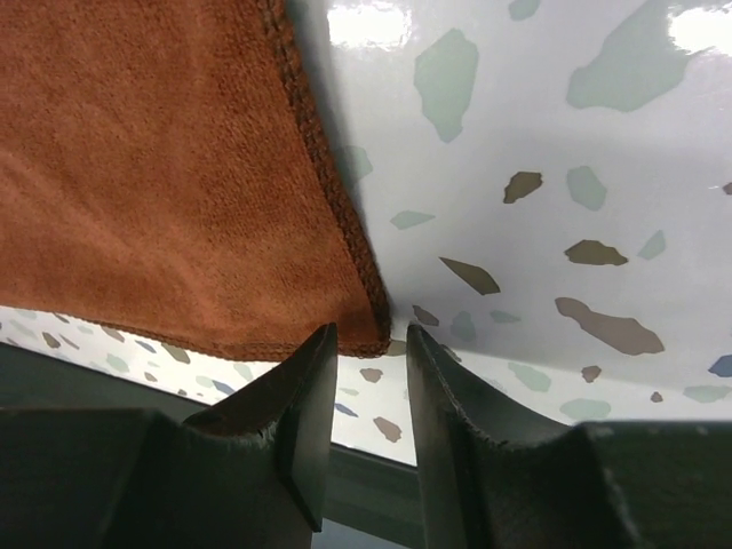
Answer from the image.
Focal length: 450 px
more distant: the point at (x=361, y=246) or the point at (x=372, y=45): the point at (x=361, y=246)
the point at (x=413, y=229) range from camera: 5 in
the point at (x=94, y=145) → the point at (x=372, y=45) length: 4 in
the point at (x=345, y=476) z-depth: 10 in
